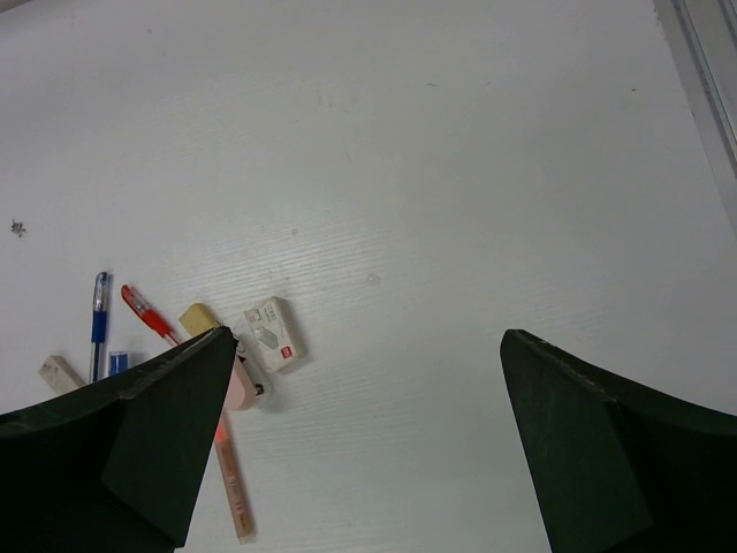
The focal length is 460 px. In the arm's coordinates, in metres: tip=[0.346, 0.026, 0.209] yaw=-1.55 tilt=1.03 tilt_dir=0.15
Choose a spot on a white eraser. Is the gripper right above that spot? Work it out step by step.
White eraser: pixel (274, 334)
Spot straight below the gripper: (428, 342)
Error right in the picture ≈ -0.120 m
Error up in the picture ≈ 0.006 m
Picture right, in the arm's axes = (cos(yaw), sin(yaw)) = (cos(-1.55), sin(-1.55)) = (0.021, -1.000)
Picture up, in the arm's axes = (-sin(yaw), cos(yaw)) = (1.000, 0.021)
Move = error right · picture right + error up · picture up = -0.120 · (0.021, -1.000) + 0.006 · (1.000, 0.021) = (0.003, 0.120) m
Goal = tip + move = (0.346, 0.026) + (0.003, 0.120) = (0.349, 0.146) m
Distance to move = √(0.003² + 0.120²) = 0.120 m
Lined up (within 0.02 m)? 0.120 ≥ 0.02, so no
